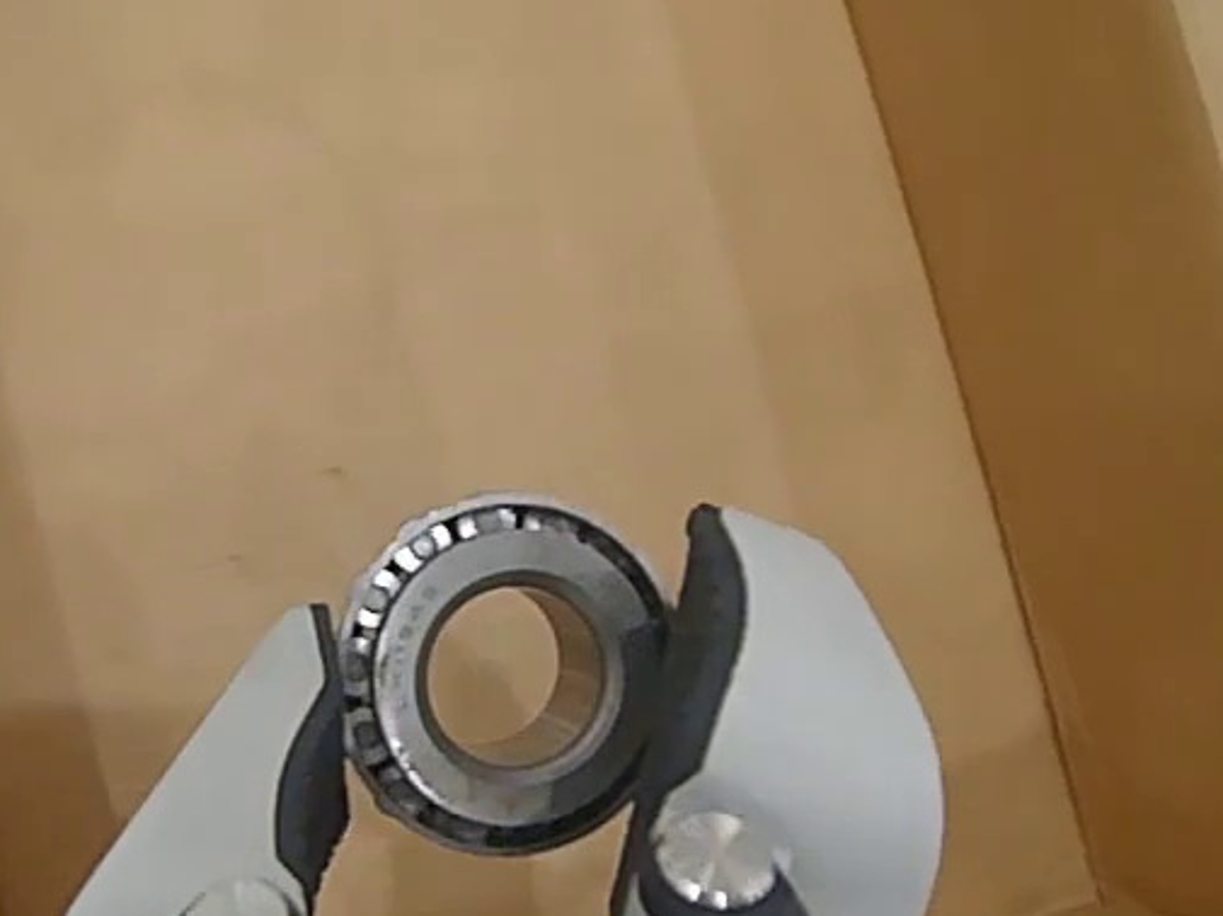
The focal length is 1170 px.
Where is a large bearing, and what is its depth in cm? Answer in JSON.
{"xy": [526, 788], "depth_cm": 12.9}
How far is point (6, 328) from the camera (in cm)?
20.9
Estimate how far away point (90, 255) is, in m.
0.211
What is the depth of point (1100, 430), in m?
0.194
